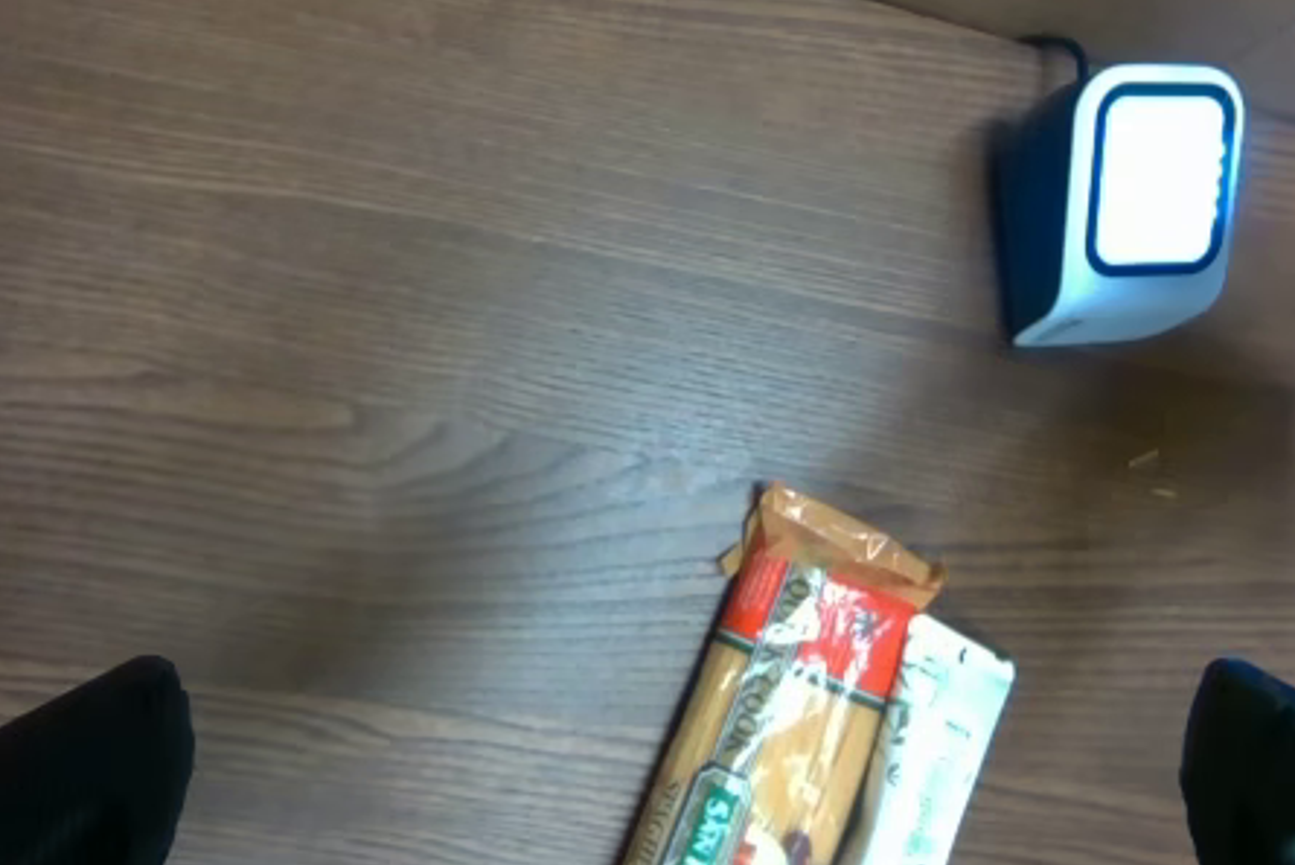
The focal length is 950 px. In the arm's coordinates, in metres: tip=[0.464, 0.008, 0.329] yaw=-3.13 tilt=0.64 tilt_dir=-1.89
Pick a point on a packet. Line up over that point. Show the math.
Packet: pixel (737, 837)
Where the gripper would land: (490, 563)
Error right in the picture ~ 0.105 m
Error up in the picture ~ -0.112 m
Picture right, in the arm's axes = (cos(yaw), sin(yaw)) = (cos(-3.13), sin(-3.13)) = (-1.000, -0.012)
Picture up, in the arm's axes = (-sin(yaw), cos(yaw)) = (0.012, -1.000)
Move = error right * picture right + error up * picture up = 0.105 * (-1.000, -0.012) + (-0.112) * (0.012, -1.000) = (-0.106, 0.111) m
New position = tip + move = (0.464, 0.008) + (-0.106, 0.111) = (0.358, 0.119) m
Length of the move = sqrt((-0.106)**2 + 0.111**2) = 0.153 m
Lined up before moving (within 0.02 m)? 0.153 >= 0.02, so no
